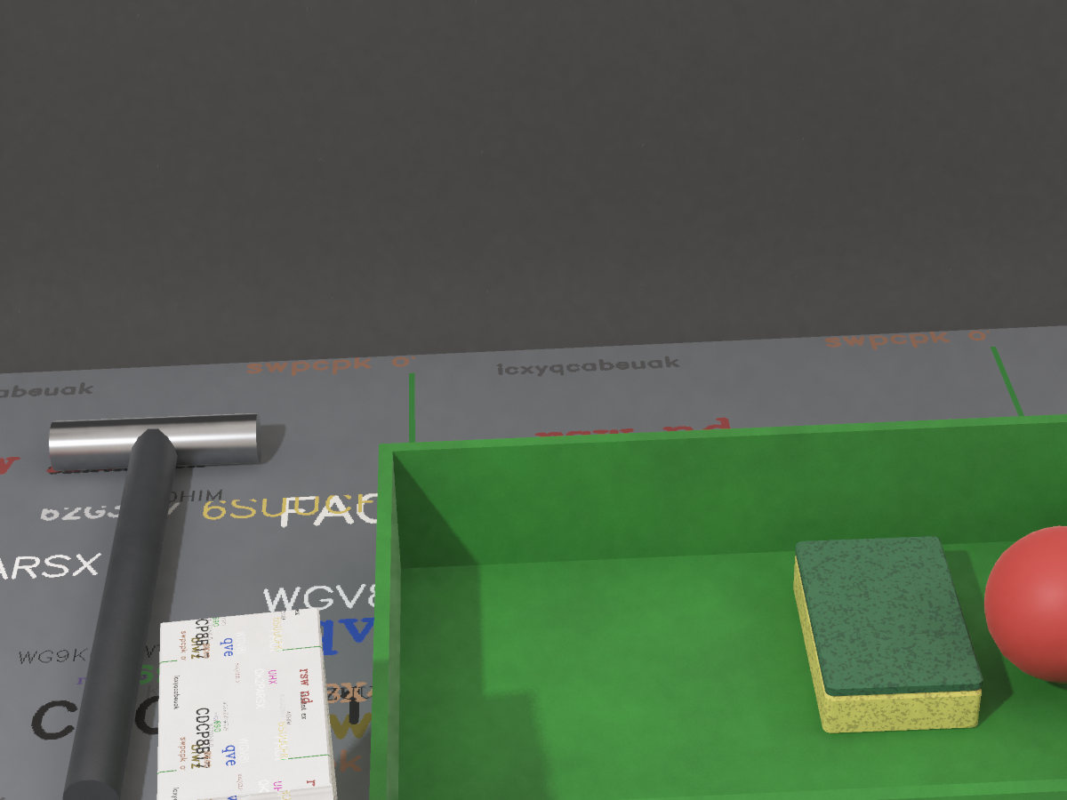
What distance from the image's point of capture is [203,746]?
2.596ft

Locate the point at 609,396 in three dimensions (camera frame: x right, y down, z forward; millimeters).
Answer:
(43, -2, 1247)

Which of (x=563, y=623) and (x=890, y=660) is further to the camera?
(x=563, y=623)

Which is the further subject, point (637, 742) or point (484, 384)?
point (484, 384)

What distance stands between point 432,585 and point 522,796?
15.7cm

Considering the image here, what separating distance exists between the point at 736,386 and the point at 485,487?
219 millimetres

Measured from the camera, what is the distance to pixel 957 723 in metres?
1.004

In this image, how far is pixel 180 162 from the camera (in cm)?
129.9

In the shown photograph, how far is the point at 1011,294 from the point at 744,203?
0.601ft

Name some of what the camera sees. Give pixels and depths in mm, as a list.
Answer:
- hammer [133,564]: 1087 mm

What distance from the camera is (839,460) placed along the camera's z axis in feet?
3.578

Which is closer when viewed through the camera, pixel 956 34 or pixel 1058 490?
pixel 1058 490

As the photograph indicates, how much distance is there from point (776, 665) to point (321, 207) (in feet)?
1.429

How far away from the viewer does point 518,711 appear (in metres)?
1.025

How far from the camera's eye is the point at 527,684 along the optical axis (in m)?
1.040

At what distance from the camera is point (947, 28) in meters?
1.275

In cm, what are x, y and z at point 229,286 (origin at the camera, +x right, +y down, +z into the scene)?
(-18.4, -6.9, 134.7)

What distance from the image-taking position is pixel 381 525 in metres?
1.026
